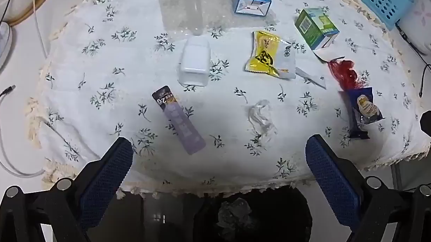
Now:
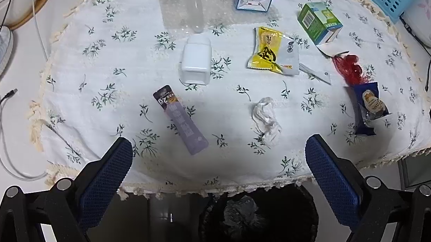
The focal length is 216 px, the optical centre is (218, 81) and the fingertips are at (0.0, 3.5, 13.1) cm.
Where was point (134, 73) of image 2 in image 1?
[133, 73]
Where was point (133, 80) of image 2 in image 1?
[132, 80]
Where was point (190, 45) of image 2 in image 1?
[189, 47]
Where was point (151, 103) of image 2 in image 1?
[150, 103]
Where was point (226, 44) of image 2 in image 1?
[224, 47]
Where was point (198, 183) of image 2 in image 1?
[195, 182]
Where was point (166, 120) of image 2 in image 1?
[164, 120]
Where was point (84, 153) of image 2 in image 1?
[82, 151]
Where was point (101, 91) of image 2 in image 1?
[100, 90]
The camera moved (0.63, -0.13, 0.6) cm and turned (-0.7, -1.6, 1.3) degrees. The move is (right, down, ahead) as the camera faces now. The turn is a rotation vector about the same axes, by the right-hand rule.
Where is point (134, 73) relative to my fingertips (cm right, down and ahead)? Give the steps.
Same point in image 1: (133, 73)
Lens distortion: small
Corrected for the turn = (133, 73) rotated by (0.7, 1.6, -1.3) degrees = (140, 72)
Parallax in x = 140 − 134 = 6 px, too small to triangulate
Depth ≈ 31.6 cm
Right of the camera ≈ -12.9 cm
Down from the camera ≈ -1.2 cm
From the fingertips = (right, down, depth) − fingertips = (-12.9, -1.2, 31.6) − (0.0, 3.5, 13.1) = (-12.9, -4.7, 18.5) cm
Between the fingers? no
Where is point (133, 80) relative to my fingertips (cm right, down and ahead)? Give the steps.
Same point in image 1: (132, 80)
Lens distortion: small
Corrected for the turn = (132, 80) rotated by (0.7, 1.6, -1.3) degrees = (139, 79)
Parallax in x = 139 − 133 = 6 px, too small to triangulate
Depth ≈ 31.0 cm
Right of the camera ≈ -12.8 cm
Down from the camera ≈ -0.1 cm
From the fingertips = (right, down, depth) − fingertips = (-12.8, -0.1, 31.0) − (0.0, 3.5, 13.1) = (-12.8, -3.6, 17.9) cm
Between the fingers? no
